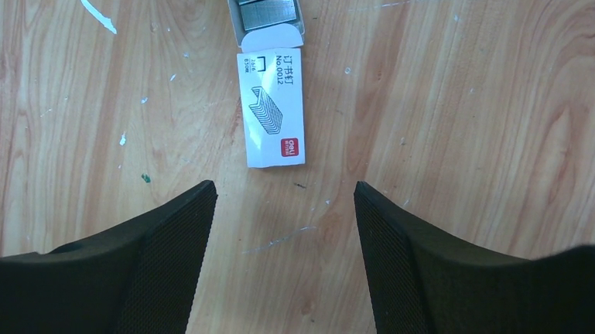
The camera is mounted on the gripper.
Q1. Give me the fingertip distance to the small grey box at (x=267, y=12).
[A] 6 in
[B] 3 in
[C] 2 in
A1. B

